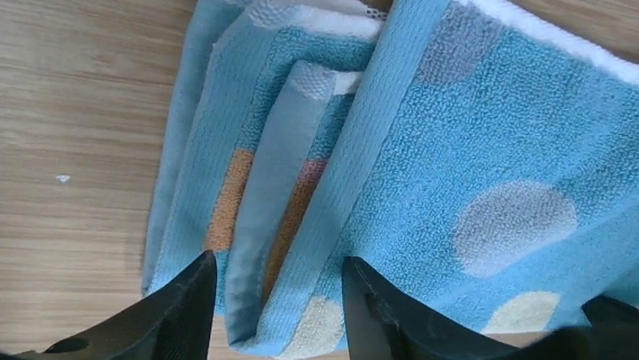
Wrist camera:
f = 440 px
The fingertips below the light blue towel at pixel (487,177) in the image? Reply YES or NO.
YES.
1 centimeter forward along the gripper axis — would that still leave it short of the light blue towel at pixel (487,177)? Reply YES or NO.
YES.
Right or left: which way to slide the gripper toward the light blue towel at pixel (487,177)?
right
